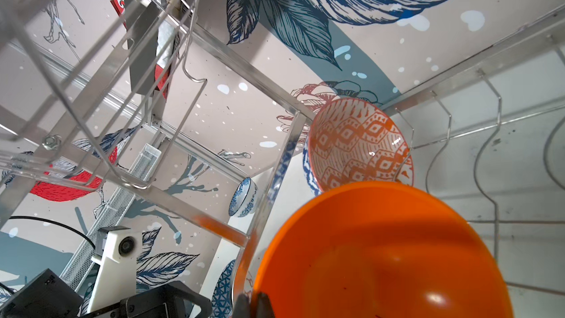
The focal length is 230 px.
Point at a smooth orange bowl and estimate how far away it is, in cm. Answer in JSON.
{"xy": [380, 278], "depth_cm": 12.8}
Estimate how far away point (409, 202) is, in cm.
10.5
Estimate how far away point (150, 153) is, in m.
0.765
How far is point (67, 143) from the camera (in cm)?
16.5
